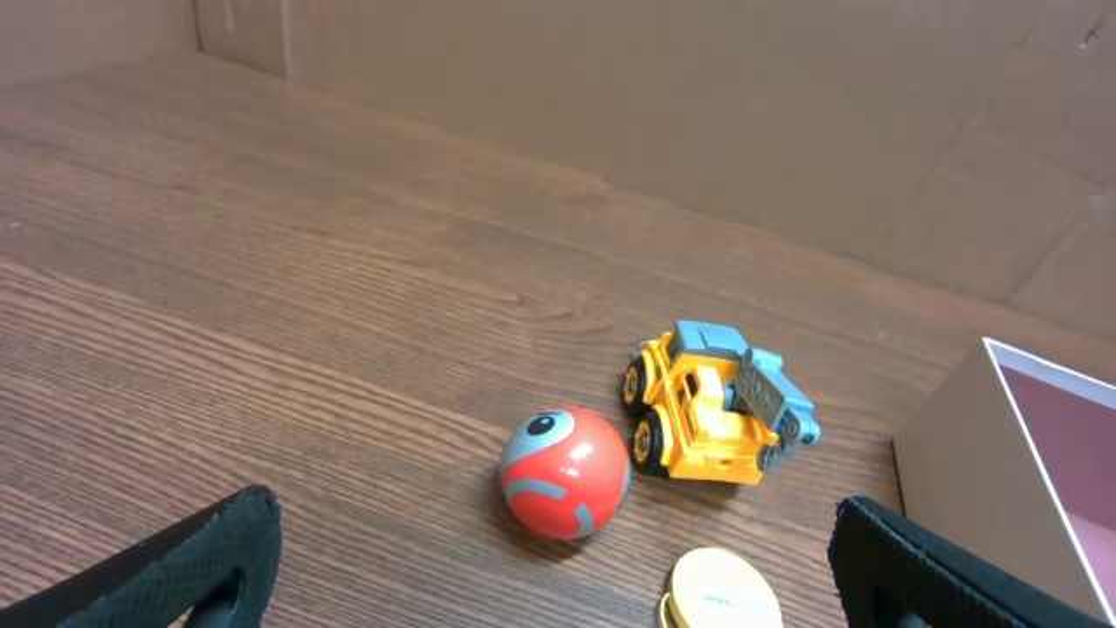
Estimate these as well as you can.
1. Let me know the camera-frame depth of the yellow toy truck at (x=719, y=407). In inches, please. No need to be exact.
Roughly 11 in
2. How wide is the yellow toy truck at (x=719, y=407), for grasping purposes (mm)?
Roughly 83 mm
